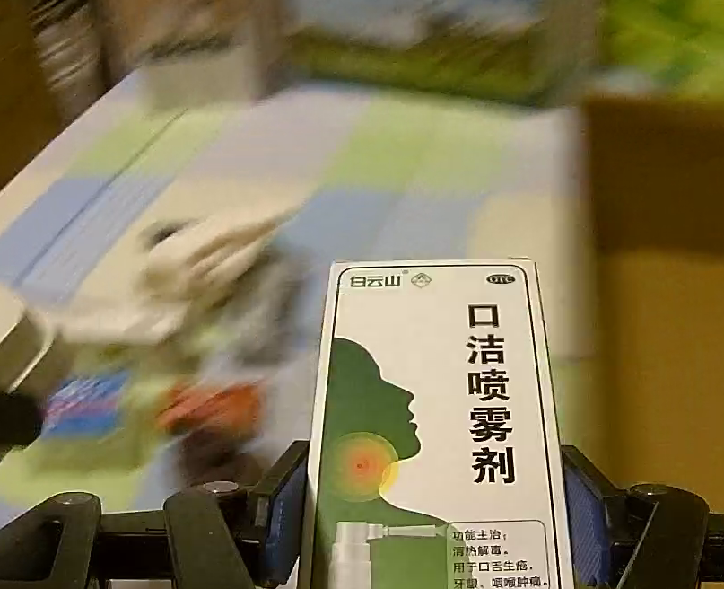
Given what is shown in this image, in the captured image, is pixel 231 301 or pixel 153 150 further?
pixel 153 150

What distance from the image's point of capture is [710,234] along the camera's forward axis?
437 millimetres

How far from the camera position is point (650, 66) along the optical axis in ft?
2.156

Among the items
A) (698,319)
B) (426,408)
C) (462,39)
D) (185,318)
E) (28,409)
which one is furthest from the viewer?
(462,39)

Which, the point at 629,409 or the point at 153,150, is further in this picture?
the point at 153,150

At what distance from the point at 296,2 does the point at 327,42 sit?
0.187 feet

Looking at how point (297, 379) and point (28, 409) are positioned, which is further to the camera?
point (297, 379)

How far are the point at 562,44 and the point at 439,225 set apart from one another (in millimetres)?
279

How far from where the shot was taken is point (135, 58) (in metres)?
0.690

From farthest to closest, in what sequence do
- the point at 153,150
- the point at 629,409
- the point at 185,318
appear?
1. the point at 153,150
2. the point at 185,318
3. the point at 629,409

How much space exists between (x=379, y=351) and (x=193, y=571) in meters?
0.079

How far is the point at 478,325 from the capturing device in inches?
5.84

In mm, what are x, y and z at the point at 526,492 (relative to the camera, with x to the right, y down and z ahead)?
(31, 38, 121)

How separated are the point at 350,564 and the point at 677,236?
1.351 ft

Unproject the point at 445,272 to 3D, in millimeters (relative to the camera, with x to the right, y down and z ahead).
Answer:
(20, -5, 159)

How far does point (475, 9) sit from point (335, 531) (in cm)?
58.1

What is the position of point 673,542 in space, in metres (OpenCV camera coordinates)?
(0.039, 0.032, 0.075)

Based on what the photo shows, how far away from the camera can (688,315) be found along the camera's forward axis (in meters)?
0.414

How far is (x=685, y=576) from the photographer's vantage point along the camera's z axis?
0.066 meters

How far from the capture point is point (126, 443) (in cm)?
38.2

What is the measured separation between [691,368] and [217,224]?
0.331 meters

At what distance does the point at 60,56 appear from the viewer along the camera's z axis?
1.496 m

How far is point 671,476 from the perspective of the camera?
33.0cm
